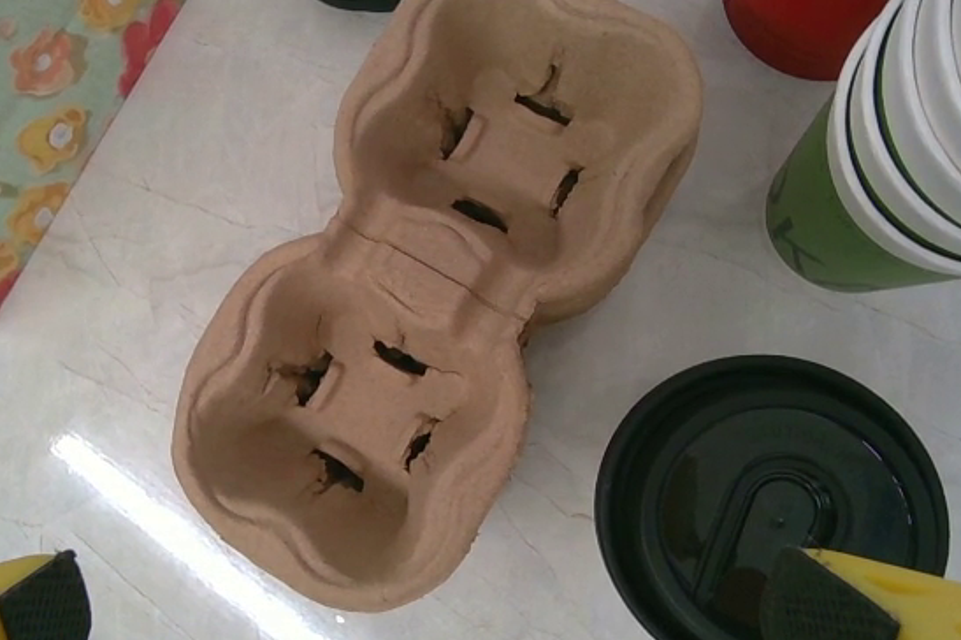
Question: With pixel x increasing to the right, is the image centre's x minus the round black lid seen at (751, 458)'s x-coordinate positive or negative?
A. positive B. negative
Answer: B

Question: If I want a cropped picture showing the brown cup carrier without the round black lid, should I cut from the right or left side?
A. left B. right
Answer: B

